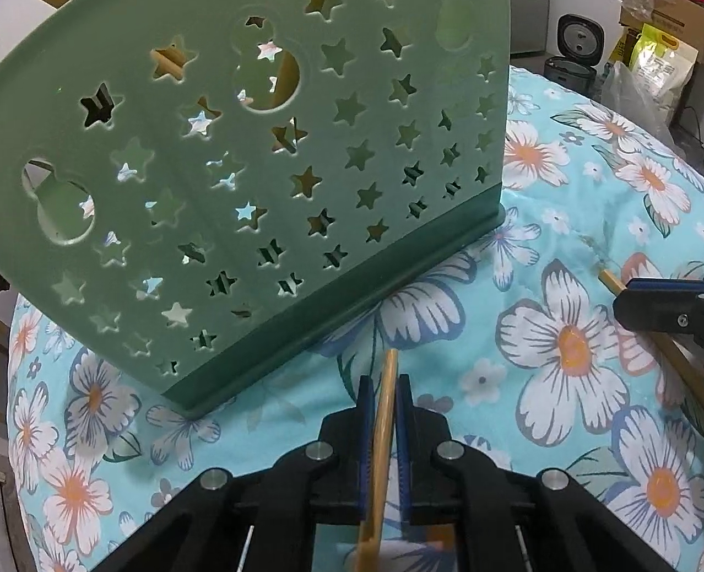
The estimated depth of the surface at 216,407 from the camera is 12.5cm.
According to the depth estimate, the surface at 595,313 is 11.5cm from the camera.
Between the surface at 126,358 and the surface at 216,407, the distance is 4.4cm.
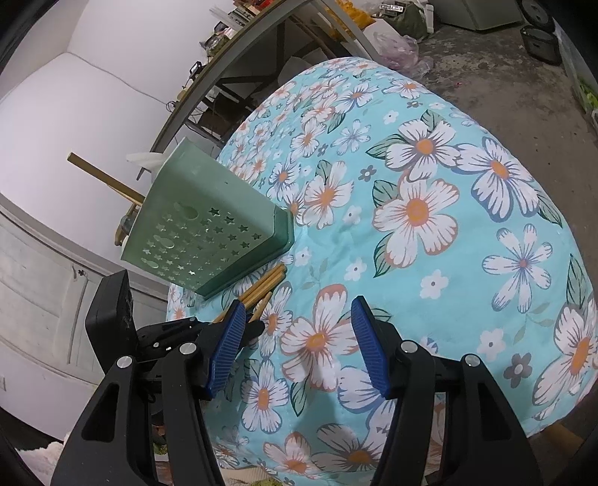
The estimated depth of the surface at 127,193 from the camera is 16.0cm.
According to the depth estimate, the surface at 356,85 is 25.5cm from the camera.
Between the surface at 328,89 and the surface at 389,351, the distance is 37.9cm.
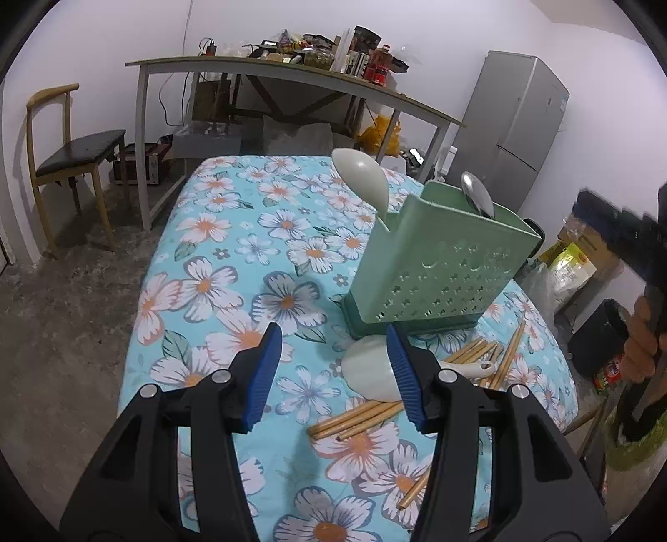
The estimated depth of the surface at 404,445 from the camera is 15.8cm.
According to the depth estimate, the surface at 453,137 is 201.6cm from the camera.
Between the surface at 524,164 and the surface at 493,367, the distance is 216.1cm.
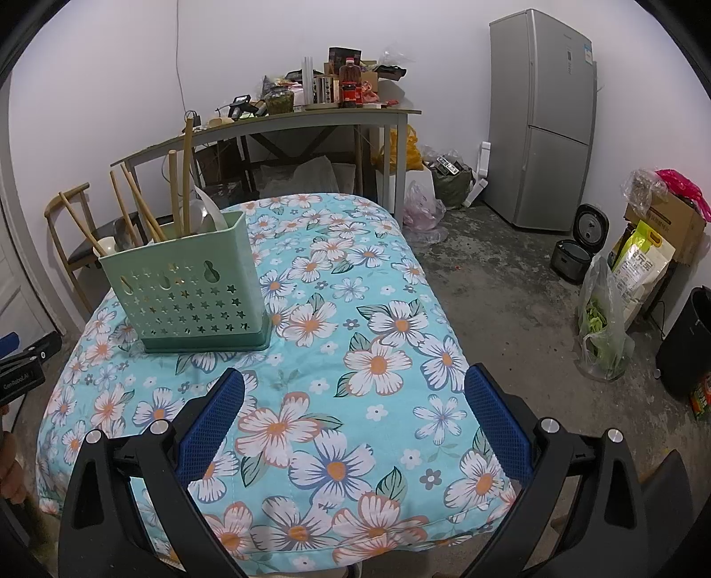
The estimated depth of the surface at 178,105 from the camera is 154.8cm.
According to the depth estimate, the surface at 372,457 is 19.5cm from the camera.
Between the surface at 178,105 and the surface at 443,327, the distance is 258.4cm.
